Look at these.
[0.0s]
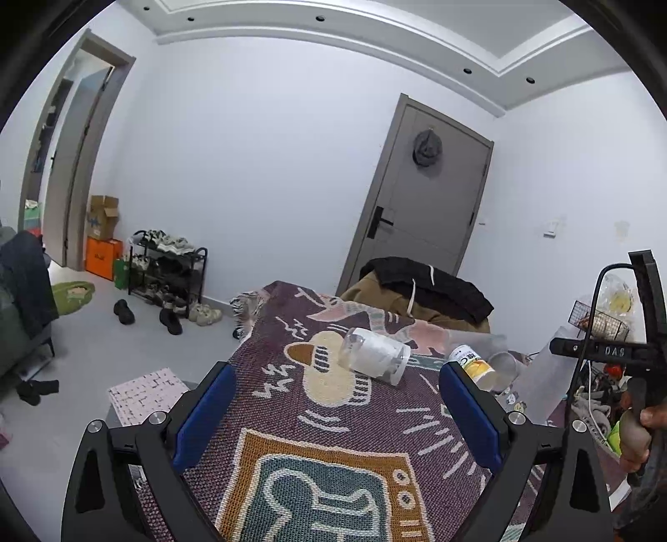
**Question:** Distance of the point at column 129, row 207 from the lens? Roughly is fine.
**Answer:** Approximately 160cm

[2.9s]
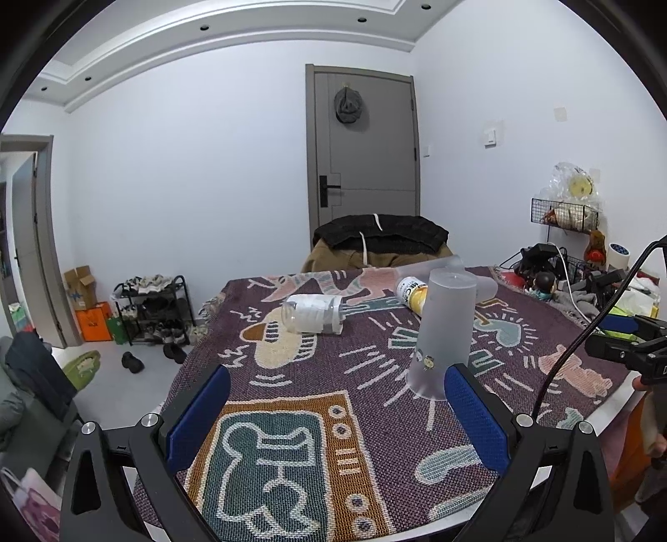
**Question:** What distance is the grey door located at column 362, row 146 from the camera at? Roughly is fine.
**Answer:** Approximately 171cm

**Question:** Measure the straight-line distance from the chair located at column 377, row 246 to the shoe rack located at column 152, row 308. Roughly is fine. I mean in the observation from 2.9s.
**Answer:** Approximately 173cm

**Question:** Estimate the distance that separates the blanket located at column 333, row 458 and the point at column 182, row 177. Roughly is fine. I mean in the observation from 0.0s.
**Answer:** Approximately 208cm

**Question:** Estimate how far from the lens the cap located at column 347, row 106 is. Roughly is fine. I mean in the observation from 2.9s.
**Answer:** Approximately 149cm

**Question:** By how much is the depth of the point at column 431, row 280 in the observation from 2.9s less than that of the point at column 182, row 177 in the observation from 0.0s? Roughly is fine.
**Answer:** 132cm

